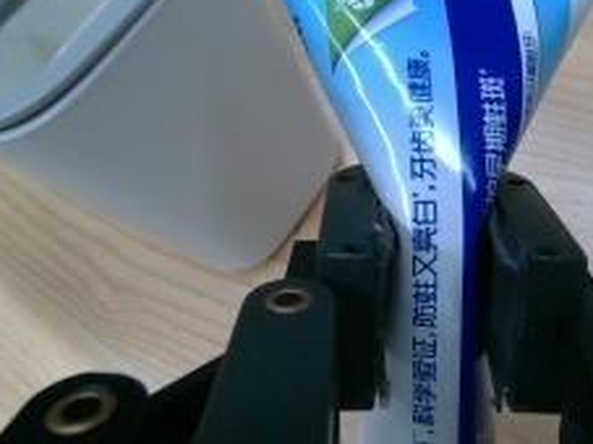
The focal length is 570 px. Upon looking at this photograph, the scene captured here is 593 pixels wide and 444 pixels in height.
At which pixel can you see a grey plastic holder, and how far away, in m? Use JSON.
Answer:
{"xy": [74, 48], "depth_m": 0.111}

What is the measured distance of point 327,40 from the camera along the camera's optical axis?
0.08 metres

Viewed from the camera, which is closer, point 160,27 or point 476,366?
point 476,366

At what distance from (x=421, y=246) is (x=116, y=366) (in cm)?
16.4

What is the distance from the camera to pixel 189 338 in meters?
0.21

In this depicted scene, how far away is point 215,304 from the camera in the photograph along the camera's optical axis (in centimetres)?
21.2

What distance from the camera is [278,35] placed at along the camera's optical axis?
15.5 cm

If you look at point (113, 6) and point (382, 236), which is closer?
point (382, 236)

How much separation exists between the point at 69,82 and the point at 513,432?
5.81 inches

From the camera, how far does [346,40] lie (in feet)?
0.27

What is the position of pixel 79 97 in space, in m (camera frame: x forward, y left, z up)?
(0.113, 0.040, 0.024)

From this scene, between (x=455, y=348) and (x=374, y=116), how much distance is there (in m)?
0.04

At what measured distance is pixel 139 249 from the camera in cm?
23.2

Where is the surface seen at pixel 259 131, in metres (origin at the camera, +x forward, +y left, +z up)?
(0.165, 0.010, 0.026)

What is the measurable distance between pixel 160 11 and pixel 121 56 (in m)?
0.01

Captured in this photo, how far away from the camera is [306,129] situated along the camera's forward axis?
18.4cm

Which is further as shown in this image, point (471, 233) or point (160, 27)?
point (160, 27)

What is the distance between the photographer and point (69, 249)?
0.24m
